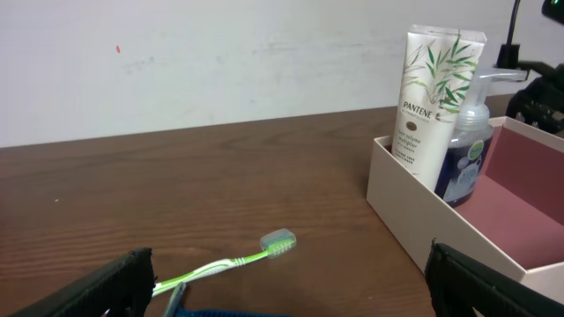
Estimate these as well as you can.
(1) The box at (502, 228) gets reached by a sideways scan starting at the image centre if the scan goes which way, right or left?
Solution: Right.
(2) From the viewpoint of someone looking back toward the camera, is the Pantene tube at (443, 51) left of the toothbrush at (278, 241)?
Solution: Yes.
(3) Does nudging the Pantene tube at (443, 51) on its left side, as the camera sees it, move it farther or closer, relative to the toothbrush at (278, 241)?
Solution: Farther.
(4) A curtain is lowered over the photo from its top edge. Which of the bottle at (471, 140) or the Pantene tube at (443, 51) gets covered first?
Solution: The Pantene tube.
